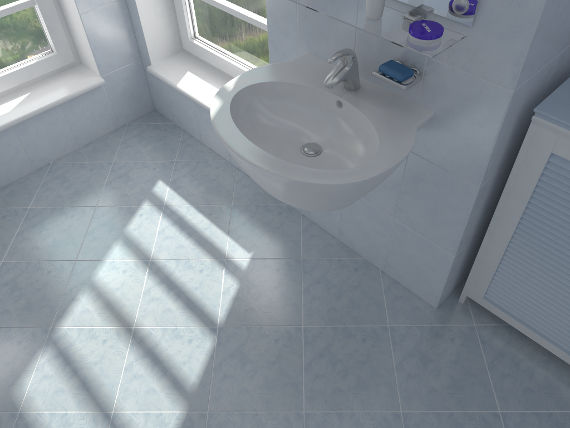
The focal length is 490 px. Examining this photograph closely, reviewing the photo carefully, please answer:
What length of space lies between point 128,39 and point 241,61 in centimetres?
67

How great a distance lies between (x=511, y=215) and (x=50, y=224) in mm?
1985

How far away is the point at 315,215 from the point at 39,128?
1.48 metres

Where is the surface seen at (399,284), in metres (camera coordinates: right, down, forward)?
(0.48, 0.29, 2.05)

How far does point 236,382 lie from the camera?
5.85 ft

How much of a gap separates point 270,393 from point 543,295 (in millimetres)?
989

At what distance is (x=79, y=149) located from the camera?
107 inches

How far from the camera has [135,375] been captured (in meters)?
1.81

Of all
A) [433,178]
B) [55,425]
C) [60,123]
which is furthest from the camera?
[60,123]

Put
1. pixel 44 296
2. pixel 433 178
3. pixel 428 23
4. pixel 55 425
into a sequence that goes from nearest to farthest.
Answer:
pixel 428 23, pixel 433 178, pixel 55 425, pixel 44 296

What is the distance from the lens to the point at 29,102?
245cm

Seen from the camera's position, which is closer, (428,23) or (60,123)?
(428,23)

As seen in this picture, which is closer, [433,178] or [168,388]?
[433,178]

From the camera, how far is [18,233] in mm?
2309

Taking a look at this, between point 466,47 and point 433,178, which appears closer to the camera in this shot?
point 466,47

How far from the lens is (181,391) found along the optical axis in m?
1.76

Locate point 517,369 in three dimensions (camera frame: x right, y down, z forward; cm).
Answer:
(84, 56, 178)

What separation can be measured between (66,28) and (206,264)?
1471mm

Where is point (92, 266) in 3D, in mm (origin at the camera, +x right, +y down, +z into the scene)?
(-842, 230, 2160)

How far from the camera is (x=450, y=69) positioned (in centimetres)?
133

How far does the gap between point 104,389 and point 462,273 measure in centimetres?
143

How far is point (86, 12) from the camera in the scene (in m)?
2.37

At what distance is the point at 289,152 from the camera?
1.55 metres
